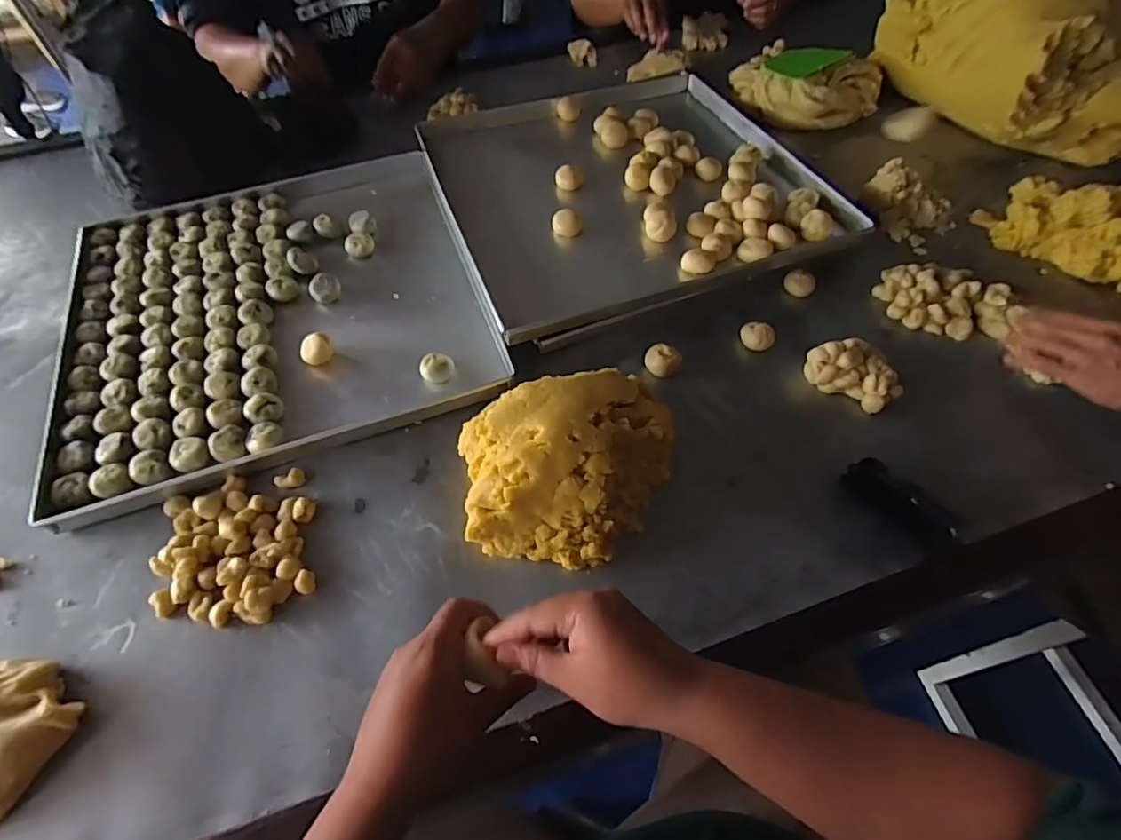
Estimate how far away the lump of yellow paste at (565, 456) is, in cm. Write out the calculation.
Endpoints: (456, 447), (672, 447)
Real size ≈ 21.6 cm
Apparent size = 672 − 456 = 216 px
Focal length ≈ 550 px
Distance = focal length × real size / apparent size = 550 × 21.6 / 216 = 55.0 cm
